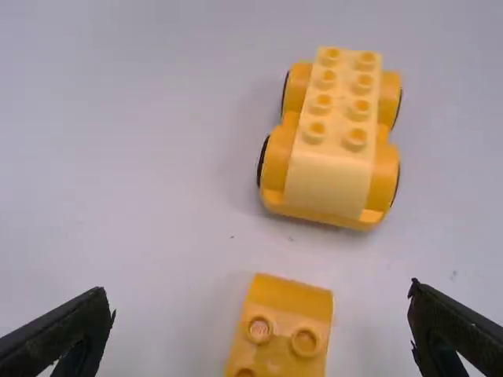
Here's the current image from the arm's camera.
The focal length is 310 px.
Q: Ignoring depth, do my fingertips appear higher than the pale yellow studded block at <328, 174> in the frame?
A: No.
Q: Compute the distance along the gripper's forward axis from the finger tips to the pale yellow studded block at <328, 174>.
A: 1.6 in.
